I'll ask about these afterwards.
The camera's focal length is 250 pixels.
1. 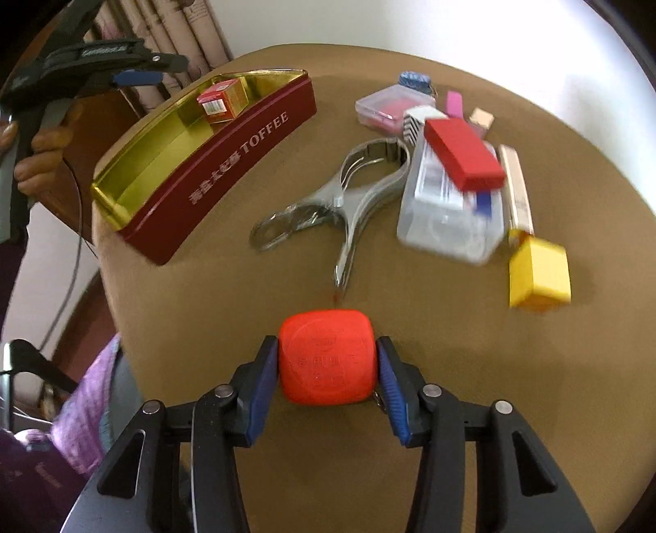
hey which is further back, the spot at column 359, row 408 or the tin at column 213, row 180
the tin at column 213, row 180
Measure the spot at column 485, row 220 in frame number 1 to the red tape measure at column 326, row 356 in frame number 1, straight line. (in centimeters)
11 cm
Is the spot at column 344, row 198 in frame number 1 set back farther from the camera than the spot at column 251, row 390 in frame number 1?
yes
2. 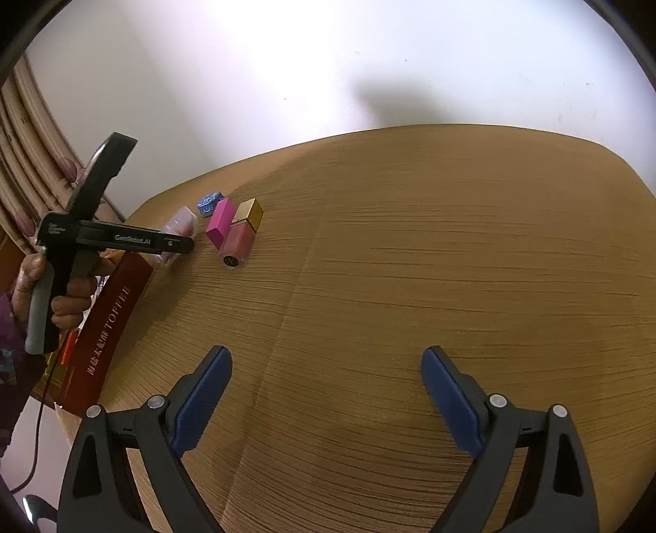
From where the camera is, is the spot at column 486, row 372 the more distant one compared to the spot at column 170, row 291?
no
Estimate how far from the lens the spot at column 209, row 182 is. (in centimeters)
48 cm
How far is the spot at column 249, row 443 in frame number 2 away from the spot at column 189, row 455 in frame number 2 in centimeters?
6 cm
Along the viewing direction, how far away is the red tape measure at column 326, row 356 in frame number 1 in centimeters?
10 cm
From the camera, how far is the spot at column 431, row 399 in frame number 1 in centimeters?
7 cm
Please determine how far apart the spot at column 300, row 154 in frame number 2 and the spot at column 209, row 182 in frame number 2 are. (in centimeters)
23 cm
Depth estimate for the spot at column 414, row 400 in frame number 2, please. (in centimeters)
12 cm
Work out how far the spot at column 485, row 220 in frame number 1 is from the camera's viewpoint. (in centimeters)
12 cm
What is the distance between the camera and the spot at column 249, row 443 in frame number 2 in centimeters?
13 cm
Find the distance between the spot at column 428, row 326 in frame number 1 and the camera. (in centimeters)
13 cm
